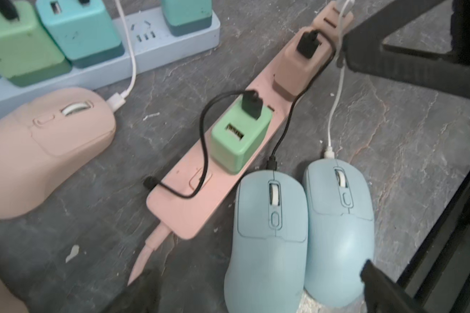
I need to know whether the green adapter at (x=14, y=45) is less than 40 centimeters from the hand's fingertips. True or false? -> true
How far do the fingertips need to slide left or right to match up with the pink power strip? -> 5.5 centimeters to the left
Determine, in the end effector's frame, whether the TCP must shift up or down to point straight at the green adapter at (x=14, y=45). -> up
